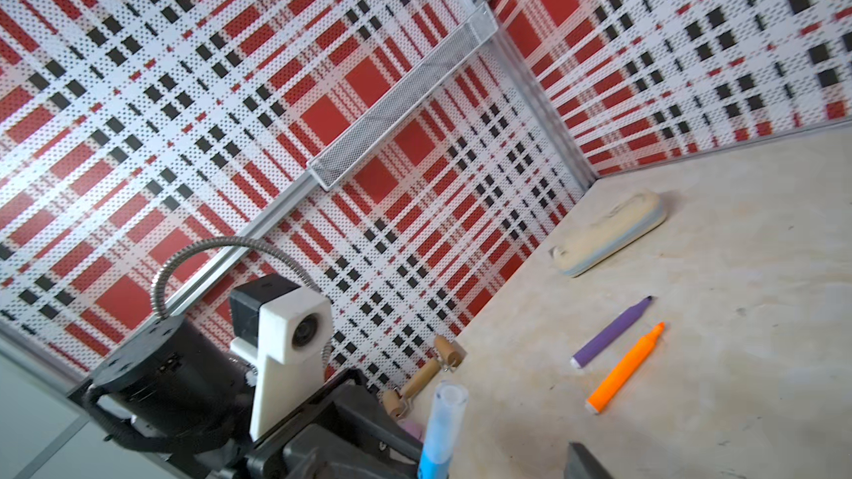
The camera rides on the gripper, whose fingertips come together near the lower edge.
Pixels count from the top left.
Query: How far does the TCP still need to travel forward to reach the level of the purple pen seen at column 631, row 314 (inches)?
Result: 11.2
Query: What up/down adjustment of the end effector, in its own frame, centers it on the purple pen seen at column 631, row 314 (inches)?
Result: down 5.1
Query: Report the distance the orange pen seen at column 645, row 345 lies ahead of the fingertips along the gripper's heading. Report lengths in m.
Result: 0.233
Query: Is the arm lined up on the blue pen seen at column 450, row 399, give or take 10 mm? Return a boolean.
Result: false
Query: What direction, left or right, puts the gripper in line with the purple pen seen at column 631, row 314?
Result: right
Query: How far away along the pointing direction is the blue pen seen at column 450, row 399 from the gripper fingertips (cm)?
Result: 4.9
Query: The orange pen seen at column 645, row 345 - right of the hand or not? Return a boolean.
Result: true
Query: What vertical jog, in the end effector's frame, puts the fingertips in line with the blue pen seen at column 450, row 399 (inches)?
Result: down 0.9
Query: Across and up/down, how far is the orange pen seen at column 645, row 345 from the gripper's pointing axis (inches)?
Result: right 8.3 / down 5.2
